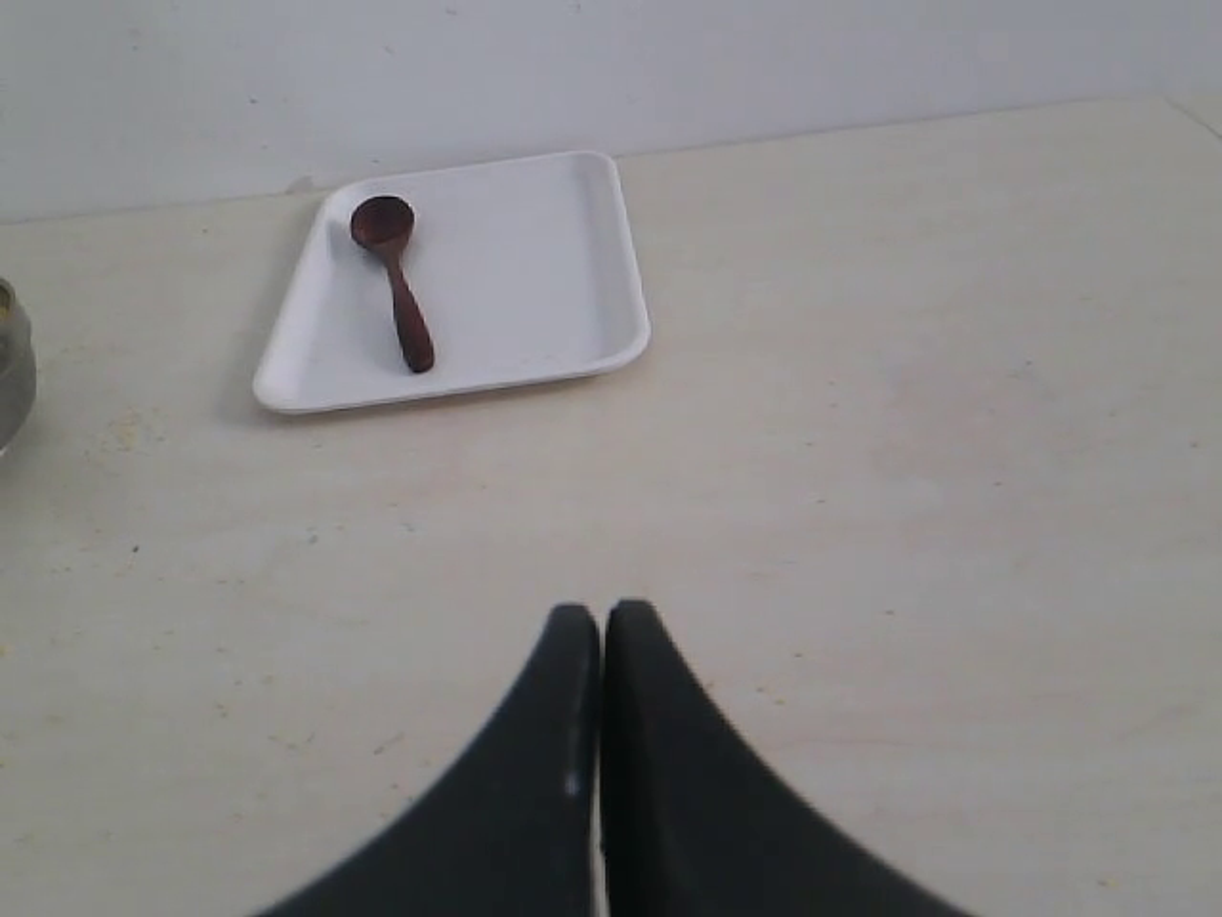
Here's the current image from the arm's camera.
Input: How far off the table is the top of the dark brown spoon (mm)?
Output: Around 19 millimetres
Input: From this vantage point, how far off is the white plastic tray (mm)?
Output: Around 540 millimetres
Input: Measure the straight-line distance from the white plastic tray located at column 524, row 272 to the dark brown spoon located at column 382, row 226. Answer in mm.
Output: Around 103 millimetres
